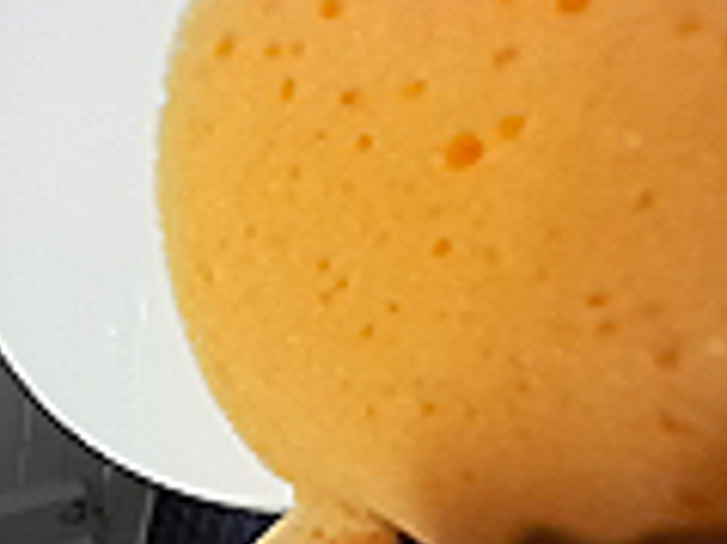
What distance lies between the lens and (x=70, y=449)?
0.924m

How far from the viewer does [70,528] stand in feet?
3.082

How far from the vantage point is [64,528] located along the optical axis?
930 millimetres

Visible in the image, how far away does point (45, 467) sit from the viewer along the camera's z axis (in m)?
0.899

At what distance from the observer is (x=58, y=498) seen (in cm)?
90.3

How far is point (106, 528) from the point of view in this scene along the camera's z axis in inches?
41.59

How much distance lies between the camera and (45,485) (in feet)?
2.985
